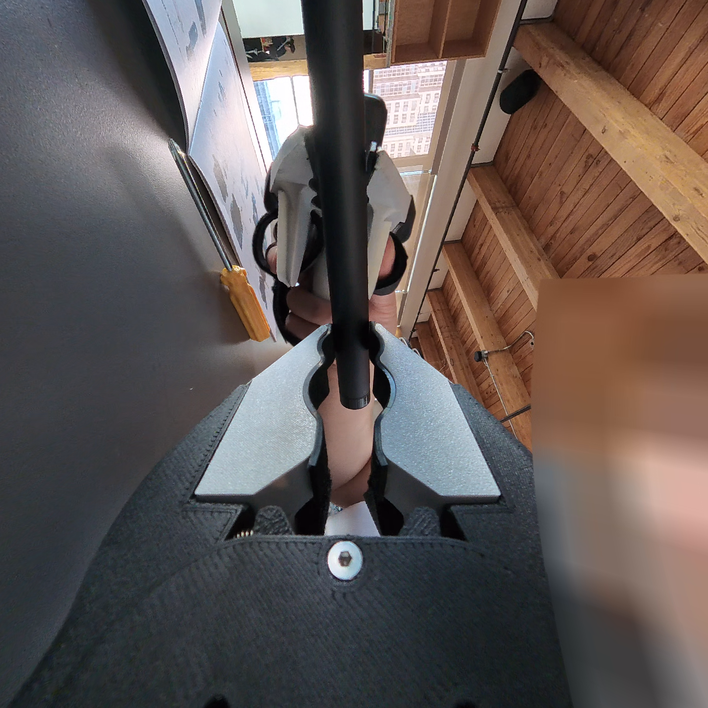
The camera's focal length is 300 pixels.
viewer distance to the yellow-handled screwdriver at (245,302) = 21.7 centimeters
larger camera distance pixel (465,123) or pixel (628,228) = pixel (465,123)
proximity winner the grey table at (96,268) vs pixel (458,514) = pixel (458,514)
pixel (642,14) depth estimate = 190.7 centimeters
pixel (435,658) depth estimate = 4.0 centimeters
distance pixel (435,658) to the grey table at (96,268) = 12.3 centimeters
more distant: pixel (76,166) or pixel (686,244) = pixel (686,244)
